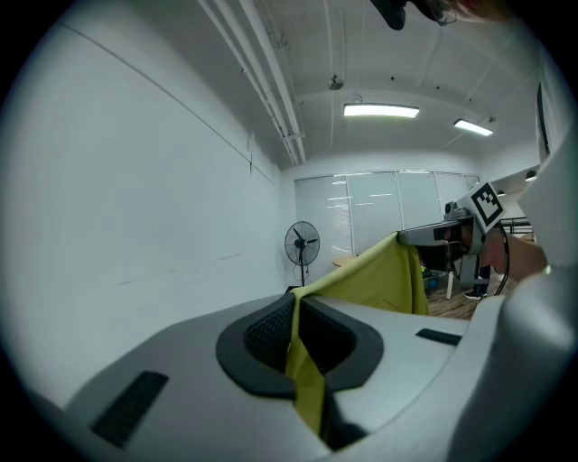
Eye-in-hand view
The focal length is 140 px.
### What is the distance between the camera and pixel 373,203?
2.40 m

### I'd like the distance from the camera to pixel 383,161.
2.33 m

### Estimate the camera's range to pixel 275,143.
2.58 m

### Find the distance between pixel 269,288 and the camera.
1.80 m

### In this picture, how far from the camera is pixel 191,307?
0.65 m

